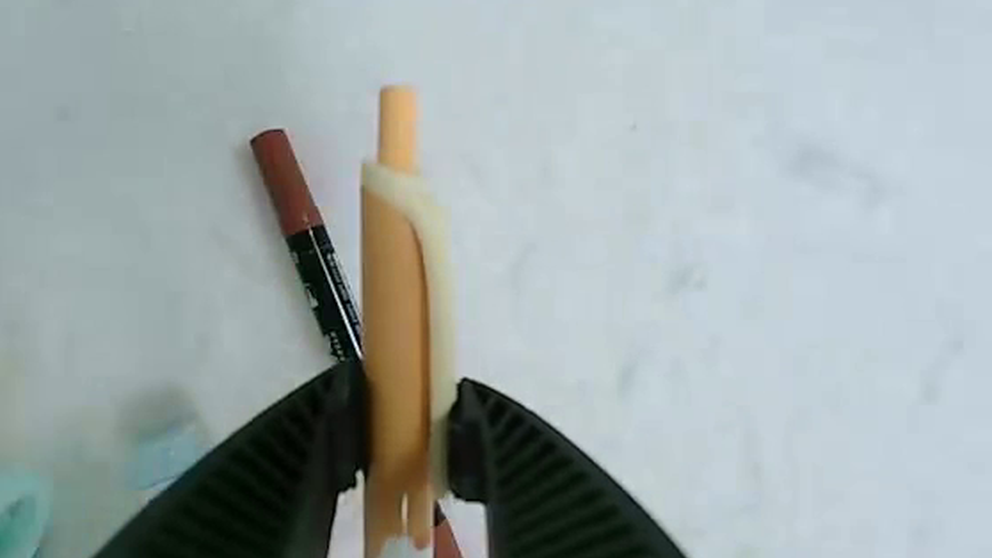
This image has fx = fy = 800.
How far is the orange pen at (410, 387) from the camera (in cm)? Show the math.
Actual size ≈ 1.4 cm
Edge pixels: (367, 387), (456, 387)
Apparent size = 456 − 367 = 89 px
Distance = focal length × actual size / apparent size = 800 × 1.4 / 89 = 12.6 cm
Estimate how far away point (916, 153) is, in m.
0.216
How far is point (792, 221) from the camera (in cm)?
21.5
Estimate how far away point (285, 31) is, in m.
0.210
